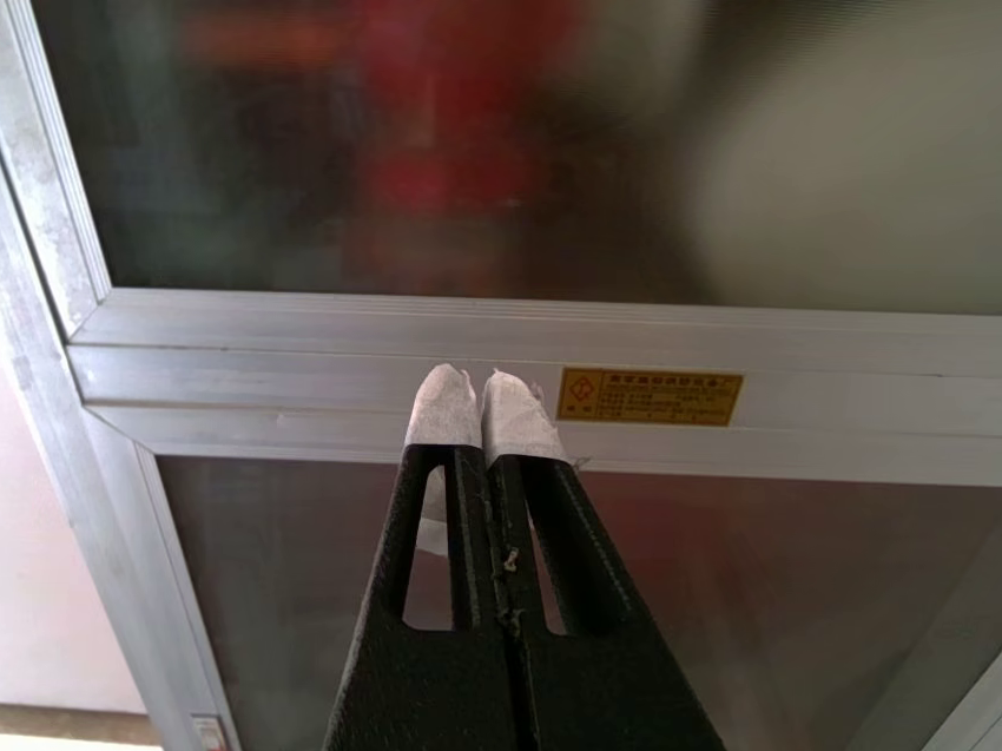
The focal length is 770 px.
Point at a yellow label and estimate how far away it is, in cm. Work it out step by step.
Position in the image: (647, 395)
Edge pixels: (560, 392), (735, 401)
Apparent span = √((735 - 560)² + (401 - 392)²) = 175 px
Actual span ≈ 9.1 cm
Depth = focal length × actual span / apparent span = 770 × 9.1 / 175 = 40.0 cm
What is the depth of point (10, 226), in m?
0.368
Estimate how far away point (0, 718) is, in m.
1.085
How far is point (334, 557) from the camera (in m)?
0.503
